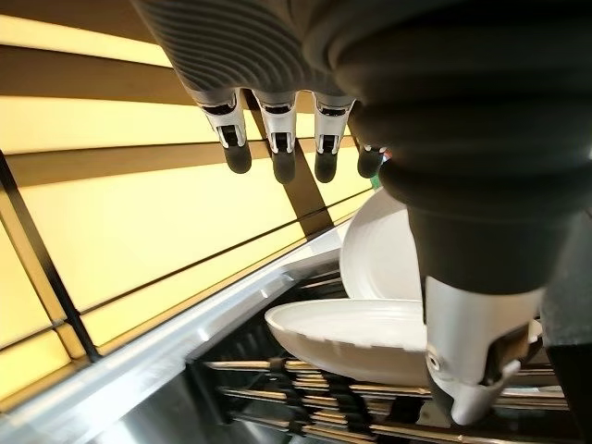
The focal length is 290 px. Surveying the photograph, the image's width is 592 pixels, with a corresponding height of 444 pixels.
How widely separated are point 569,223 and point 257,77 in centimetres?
8.6

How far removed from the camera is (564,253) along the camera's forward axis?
0.067m

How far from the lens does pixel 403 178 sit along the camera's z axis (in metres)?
0.068

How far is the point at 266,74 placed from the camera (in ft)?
0.277

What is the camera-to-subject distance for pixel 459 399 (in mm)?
97

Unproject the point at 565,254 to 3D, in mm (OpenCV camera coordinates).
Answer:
(62, 4, 69)

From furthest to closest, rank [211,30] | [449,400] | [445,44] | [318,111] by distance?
1. [318,111]
2. [449,400]
3. [211,30]
4. [445,44]

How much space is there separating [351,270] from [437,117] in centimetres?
34.9

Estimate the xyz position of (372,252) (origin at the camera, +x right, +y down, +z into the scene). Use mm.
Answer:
(96, 19, 397)

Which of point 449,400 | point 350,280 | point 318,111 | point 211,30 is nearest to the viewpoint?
point 211,30

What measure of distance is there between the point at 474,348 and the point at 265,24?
0.100 meters

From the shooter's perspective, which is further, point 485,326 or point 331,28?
point 485,326

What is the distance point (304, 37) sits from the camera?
0.060 meters

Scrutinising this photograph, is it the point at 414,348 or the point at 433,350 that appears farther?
the point at 414,348

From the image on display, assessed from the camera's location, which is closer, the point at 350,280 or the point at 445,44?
the point at 445,44

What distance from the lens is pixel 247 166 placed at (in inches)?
6.85

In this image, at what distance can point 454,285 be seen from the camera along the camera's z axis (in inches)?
3.00

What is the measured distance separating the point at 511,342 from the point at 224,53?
0.111m

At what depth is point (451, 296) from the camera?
7.9 cm

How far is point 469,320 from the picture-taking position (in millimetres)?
79

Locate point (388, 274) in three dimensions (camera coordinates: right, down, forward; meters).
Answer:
(0.113, 0.047, 0.385)

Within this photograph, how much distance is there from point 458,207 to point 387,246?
1.118 feet
